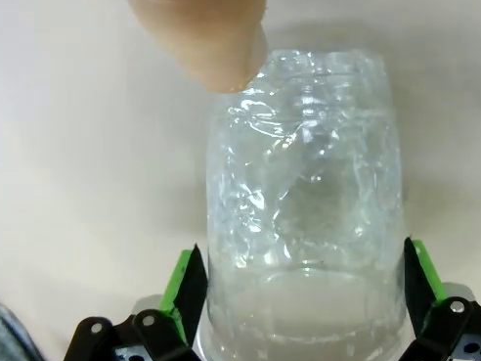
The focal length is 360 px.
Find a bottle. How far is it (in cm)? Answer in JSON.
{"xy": [304, 201], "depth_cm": 14.7}
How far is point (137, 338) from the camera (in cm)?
8.9
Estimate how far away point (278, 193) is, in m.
0.149
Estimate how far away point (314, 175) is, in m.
0.148
